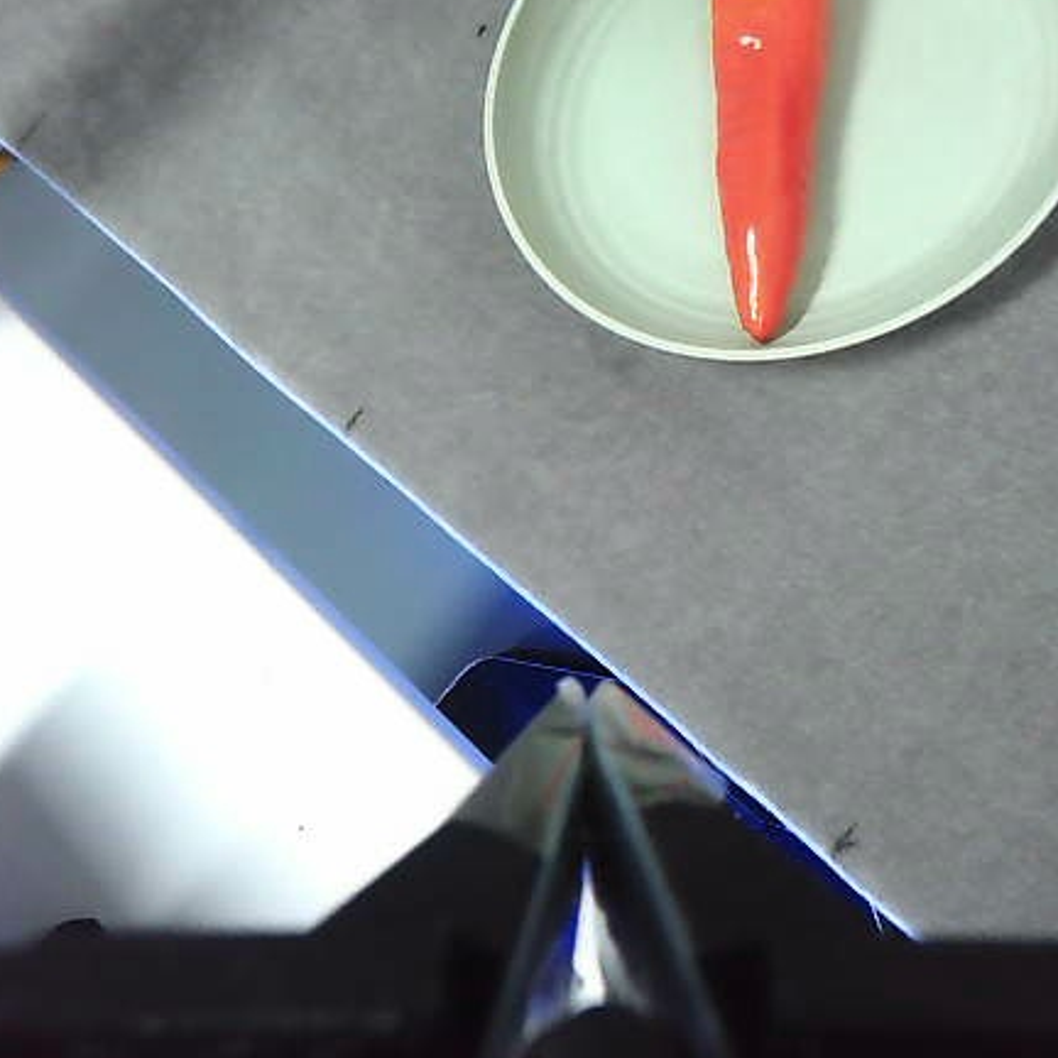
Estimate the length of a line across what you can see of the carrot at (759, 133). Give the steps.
Real size ~ 3.3 cm
Endpoints: (713, 133), (816, 133)
Apparent size = 816 - 713 = 103 px
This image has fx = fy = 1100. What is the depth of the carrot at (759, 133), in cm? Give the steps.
Depth = focal length * real size / apparent size = 1100 * 3.3 / 103 = 35.2 cm
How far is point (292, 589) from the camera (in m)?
0.385
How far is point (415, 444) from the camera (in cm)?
38.8
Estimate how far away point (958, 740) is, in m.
0.313
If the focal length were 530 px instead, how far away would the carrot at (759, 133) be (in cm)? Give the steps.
Depth = focal length * real size / apparent size = 530 * 3.3 / 103 = 17.0 cm
